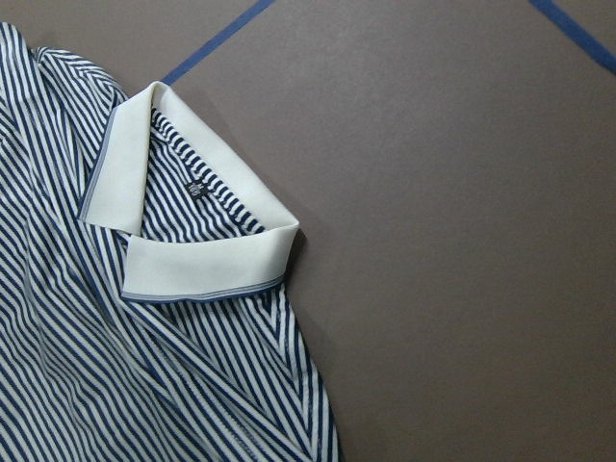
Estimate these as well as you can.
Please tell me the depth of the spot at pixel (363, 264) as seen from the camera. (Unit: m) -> 0.280 metres
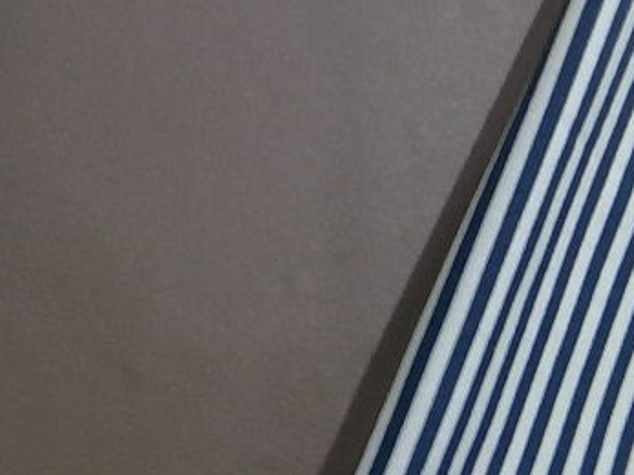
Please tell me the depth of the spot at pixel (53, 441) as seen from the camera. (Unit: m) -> 0.151 metres
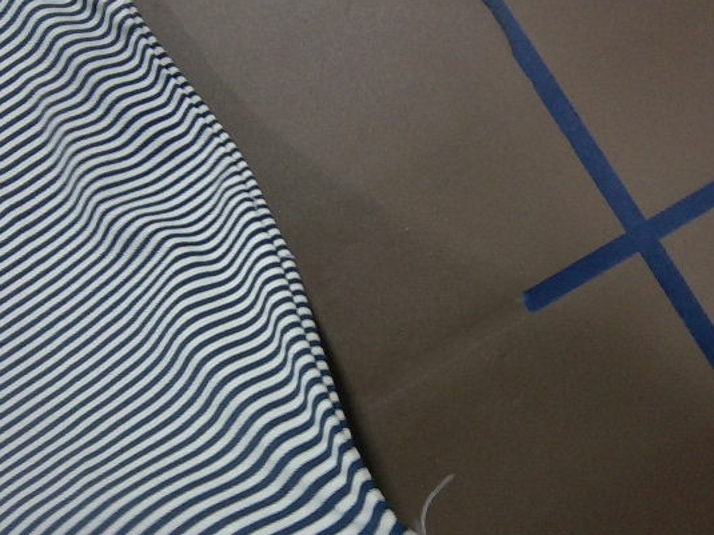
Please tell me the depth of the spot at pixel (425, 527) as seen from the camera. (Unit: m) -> 0.267 metres
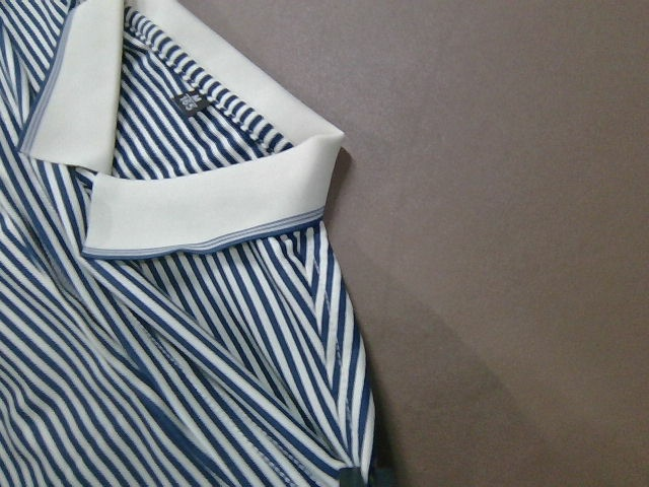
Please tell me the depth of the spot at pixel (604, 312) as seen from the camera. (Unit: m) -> 0.181 metres
